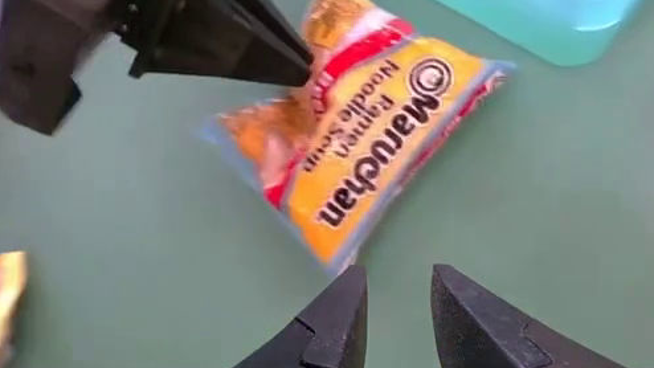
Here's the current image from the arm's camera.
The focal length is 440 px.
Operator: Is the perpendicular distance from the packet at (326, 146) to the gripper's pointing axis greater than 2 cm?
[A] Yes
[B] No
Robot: [A]
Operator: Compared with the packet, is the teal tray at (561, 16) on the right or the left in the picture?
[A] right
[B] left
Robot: [A]
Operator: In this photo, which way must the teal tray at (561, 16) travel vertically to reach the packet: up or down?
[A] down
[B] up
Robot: [A]
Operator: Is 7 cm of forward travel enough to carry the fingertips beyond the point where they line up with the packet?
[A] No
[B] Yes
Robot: [A]
